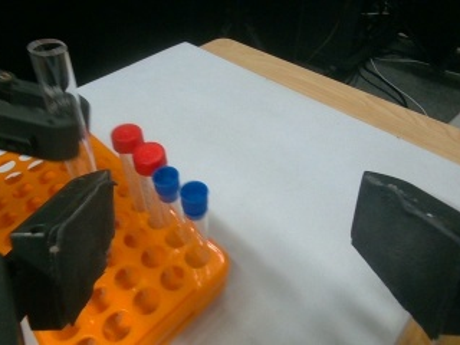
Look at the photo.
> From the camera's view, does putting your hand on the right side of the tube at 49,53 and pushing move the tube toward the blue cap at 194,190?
no
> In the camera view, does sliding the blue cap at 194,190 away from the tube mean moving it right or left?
right
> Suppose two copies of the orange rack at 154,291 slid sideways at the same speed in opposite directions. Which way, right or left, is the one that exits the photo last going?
right
